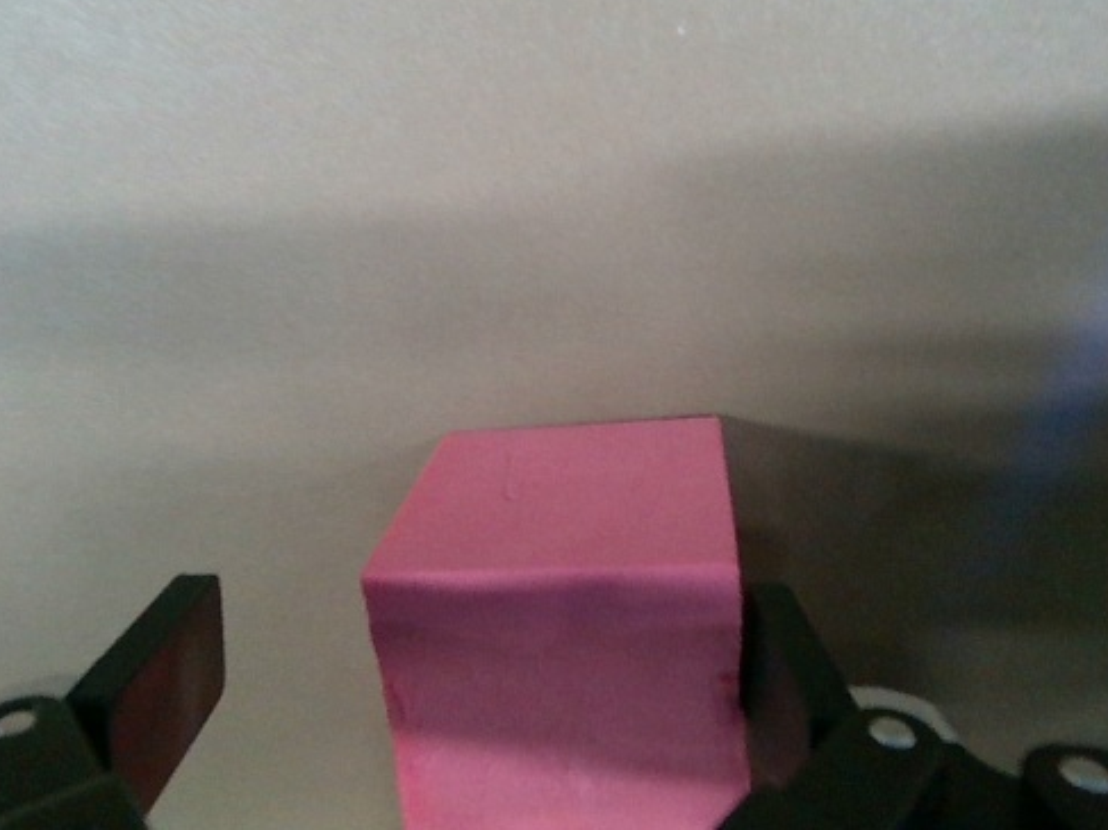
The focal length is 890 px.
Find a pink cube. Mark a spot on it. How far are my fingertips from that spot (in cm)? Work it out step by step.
Where the fingertips would meet: pixel (484, 627), depth ≈ 16.4 cm
Pink cube: pixel (549, 581), depth ≈ 13.5 cm
Forward = object depth - fingertip depth = 13.5 - 16.4 = -2.9 cm
Right of the fingertips ≈ 1.2 cm
Down from the fingertips ≈ -1.8 cm
Straight-line distance = √(forward² + right² + down²) = √((-2.9)² + 1.2² + (-1.8)²) = 3.6 cm
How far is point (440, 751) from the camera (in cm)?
14.5
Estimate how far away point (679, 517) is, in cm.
14.6
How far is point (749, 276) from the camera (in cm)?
17.8
